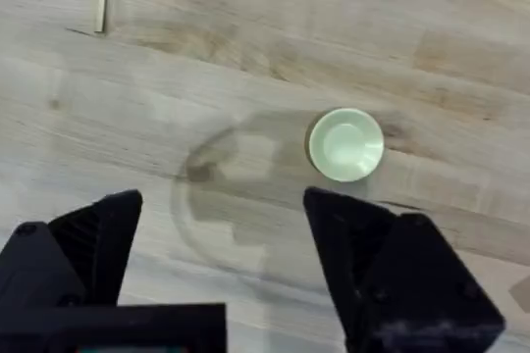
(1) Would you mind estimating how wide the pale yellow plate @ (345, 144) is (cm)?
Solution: 8.4 centimetres
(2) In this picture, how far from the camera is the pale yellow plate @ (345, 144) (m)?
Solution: 0.391 metres
